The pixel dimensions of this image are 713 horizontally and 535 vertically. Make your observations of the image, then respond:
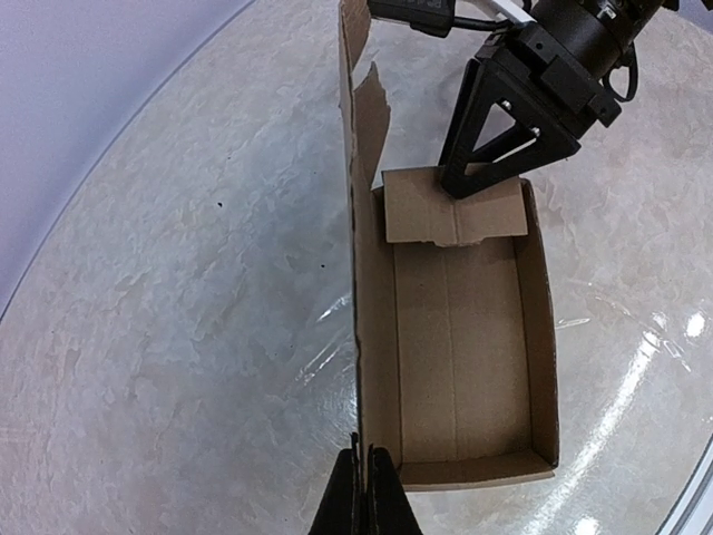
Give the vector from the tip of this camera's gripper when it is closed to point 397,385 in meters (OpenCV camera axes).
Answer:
(0.023, 0.021, 0.139)

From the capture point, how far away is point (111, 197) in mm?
405

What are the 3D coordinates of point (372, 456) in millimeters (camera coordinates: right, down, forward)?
(3, 44, 85)

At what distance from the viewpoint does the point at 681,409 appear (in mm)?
202

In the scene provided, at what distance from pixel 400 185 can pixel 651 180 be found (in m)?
0.224

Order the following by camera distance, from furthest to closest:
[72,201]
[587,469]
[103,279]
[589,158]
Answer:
[72,201] → [103,279] → [589,158] → [587,469]

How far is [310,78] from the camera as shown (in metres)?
0.385

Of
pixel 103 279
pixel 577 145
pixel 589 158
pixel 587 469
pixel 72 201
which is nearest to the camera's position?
pixel 577 145

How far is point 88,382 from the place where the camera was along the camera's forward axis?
32.7cm

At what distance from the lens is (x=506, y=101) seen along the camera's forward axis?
175 mm

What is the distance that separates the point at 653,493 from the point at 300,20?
604mm

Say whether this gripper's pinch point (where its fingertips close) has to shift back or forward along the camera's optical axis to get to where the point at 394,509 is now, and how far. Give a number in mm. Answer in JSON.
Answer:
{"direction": "back", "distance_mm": 29}

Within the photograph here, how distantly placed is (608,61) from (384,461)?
0.218 metres

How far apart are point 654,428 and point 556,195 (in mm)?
192

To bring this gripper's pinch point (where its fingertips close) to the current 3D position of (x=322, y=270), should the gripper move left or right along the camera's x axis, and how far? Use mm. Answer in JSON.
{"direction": "left", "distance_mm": 29}

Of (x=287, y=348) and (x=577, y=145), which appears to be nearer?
(x=577, y=145)

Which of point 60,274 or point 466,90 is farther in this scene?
point 60,274

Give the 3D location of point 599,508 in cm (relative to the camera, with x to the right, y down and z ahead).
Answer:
(16.4, 16.3, 19.6)

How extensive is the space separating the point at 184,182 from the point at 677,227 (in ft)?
1.520

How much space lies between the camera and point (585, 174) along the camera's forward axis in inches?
10.97

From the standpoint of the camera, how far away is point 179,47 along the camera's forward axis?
1.559 ft

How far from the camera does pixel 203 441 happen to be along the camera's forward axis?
28.0cm

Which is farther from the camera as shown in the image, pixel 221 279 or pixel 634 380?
pixel 221 279

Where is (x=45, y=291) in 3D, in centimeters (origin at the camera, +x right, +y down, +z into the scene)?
(-39.7, 2.9, 38.9)

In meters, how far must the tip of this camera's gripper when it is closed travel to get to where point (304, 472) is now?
0.192

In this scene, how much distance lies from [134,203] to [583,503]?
50.0 centimetres

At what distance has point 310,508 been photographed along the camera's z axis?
0.804 feet
